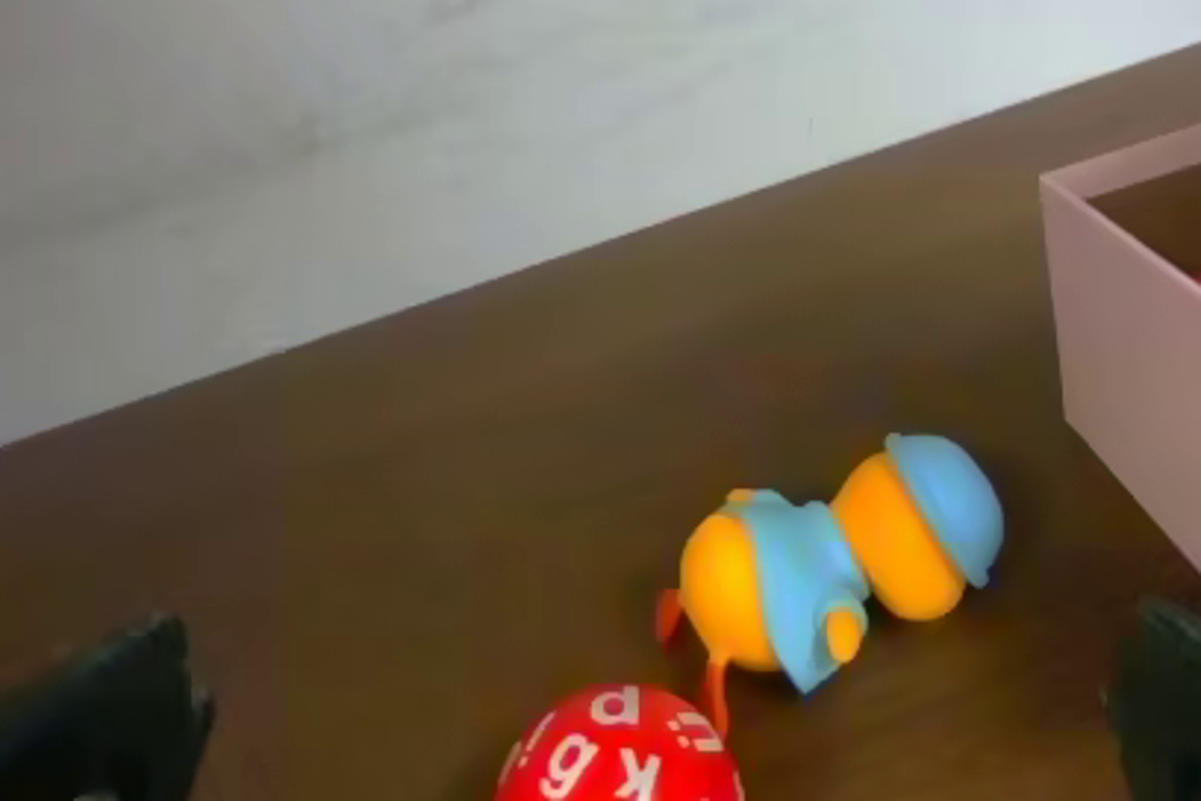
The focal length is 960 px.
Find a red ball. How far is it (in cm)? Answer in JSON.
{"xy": [619, 778], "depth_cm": 21.2}
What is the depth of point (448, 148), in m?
0.59
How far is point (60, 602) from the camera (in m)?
0.46
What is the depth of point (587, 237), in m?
0.63
